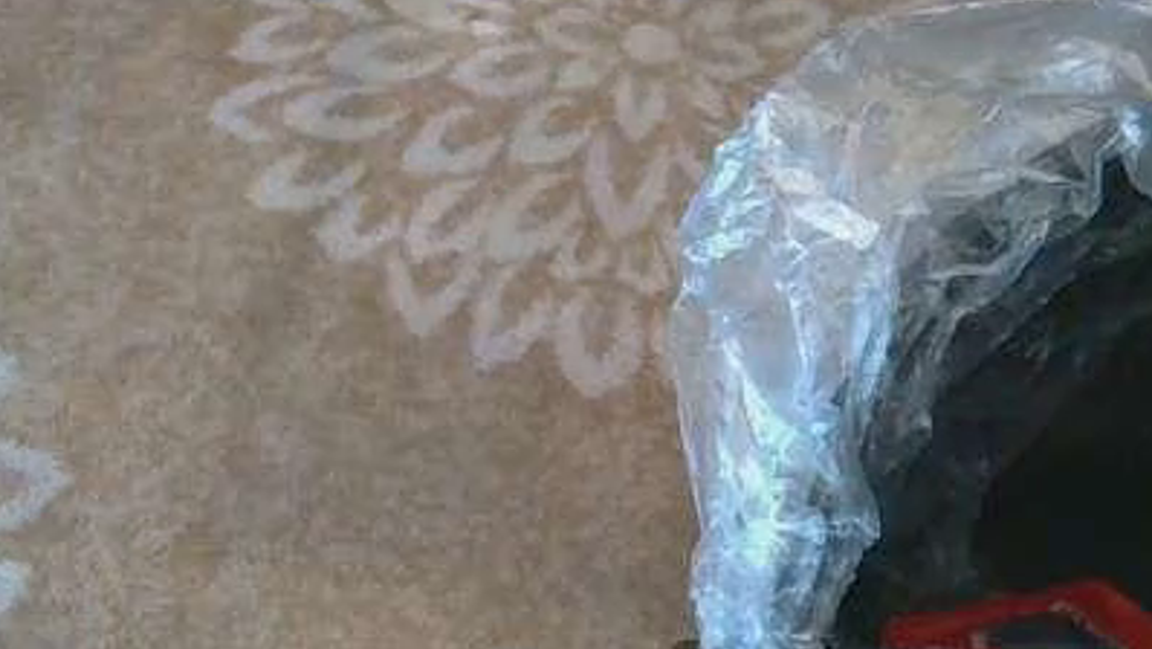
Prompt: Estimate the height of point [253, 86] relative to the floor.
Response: ~0 in

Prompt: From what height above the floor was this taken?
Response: ~18 in

